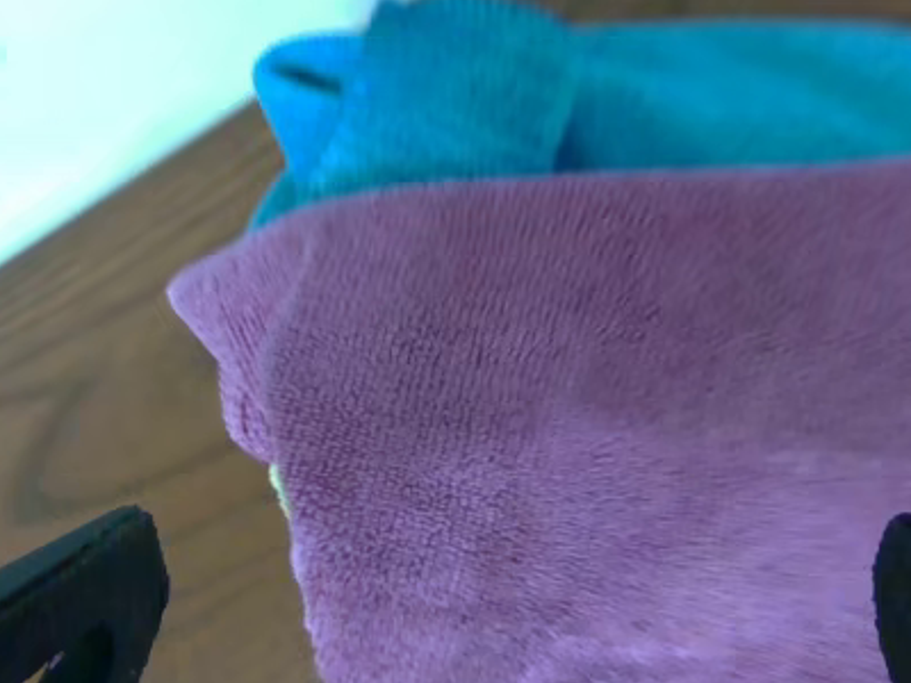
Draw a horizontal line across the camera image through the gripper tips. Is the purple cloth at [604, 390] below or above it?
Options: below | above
above
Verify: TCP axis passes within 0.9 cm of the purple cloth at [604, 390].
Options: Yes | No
No
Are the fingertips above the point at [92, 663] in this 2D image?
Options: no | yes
yes
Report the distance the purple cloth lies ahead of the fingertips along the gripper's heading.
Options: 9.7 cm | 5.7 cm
5.7 cm
